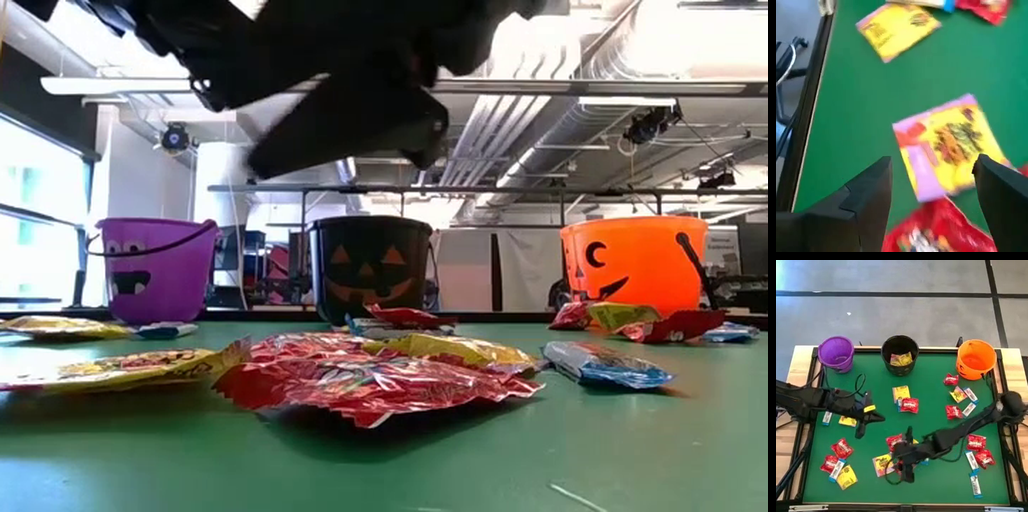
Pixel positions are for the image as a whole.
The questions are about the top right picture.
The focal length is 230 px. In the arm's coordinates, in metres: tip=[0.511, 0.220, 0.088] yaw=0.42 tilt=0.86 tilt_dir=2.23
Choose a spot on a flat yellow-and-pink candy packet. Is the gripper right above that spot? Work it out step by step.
Flat yellow-and-pink candy packet: pixel (947, 146)
Going straight down, the gripper lands at: (955, 195)
Error right in the image ≈ -0.003 m
Error up in the image ≈ 0.041 m
Image right, in the arm's axes = (cos(yaw), sin(yaw)) = (cos(0.42), sin(0.42)) = (0.913, 0.408)
Image up, in the arm's axes = (-sin(yaw), cos(yaw)) = (-0.408, 0.913)
Move = error right × image right + error up × image up = -0.003 × (0.913, 0.408) + 0.041 × (-0.408, 0.913) = (-0.019, 0.036) m
New position = tip + move = (0.511, 0.220) + (-0.019, 0.036) = (0.492, 0.256) m
Distance to move = √((-0.019)² + 0.036²) = 0.041 m
Lined up (within 0.02 m)? 0.041 ≥ 0.02, so no
